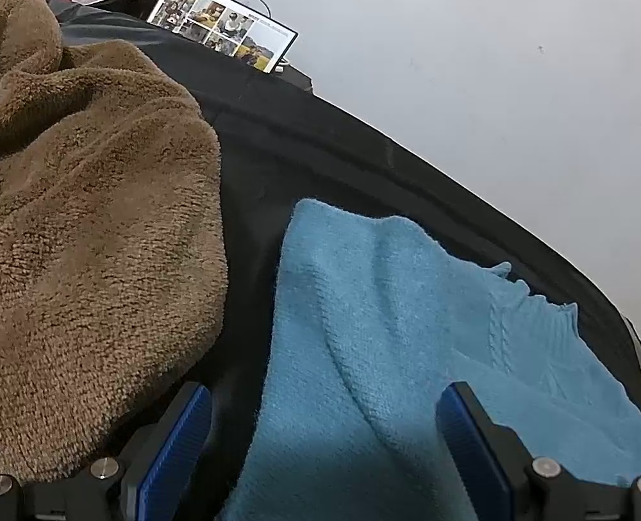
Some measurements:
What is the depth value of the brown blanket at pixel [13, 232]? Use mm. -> 85 mm.
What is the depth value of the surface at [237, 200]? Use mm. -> 209 mm.
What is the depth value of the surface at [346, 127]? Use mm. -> 346 mm.
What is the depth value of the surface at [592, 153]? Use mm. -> 750 mm.
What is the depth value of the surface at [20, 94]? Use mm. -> 109 mm.
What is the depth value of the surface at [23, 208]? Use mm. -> 92 mm.
